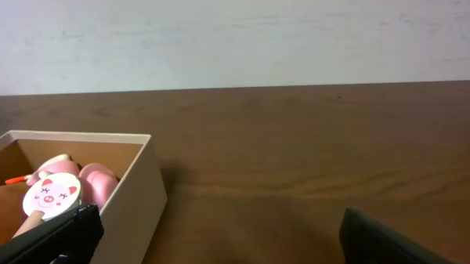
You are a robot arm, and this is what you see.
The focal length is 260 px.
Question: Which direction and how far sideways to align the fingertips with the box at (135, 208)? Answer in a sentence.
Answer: Lining my fingers up with the box at (135, 208) takes a sideways move of 7.7 centimeters to the left.

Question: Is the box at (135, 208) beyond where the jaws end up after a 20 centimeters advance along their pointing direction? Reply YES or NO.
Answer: NO

